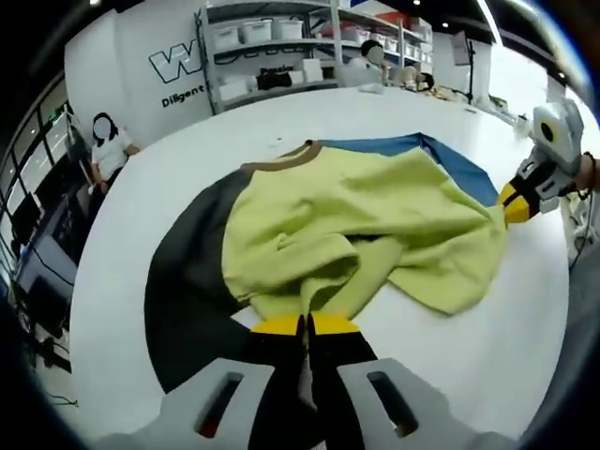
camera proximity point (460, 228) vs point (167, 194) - Point (460, 228).
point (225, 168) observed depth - 309 millimetres.
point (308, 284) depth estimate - 130 millimetres.
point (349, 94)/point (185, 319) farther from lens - Point (349, 94).
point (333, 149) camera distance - 296 millimetres.
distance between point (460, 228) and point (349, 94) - 895 millimetres.
